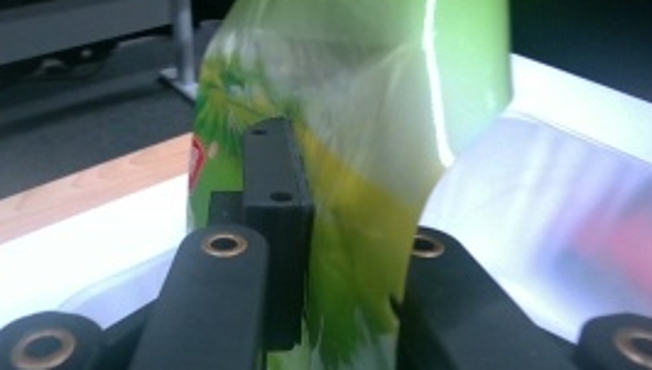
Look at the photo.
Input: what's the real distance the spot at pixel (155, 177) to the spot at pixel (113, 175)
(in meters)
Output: 0.032 m
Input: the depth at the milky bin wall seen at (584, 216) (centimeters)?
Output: 26.4 cm
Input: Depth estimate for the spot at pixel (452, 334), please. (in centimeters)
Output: 6.3 cm
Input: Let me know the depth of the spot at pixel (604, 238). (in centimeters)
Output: 26.2 cm
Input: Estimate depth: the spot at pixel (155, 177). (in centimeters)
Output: 36.9 cm
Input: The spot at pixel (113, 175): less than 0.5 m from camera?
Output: Yes
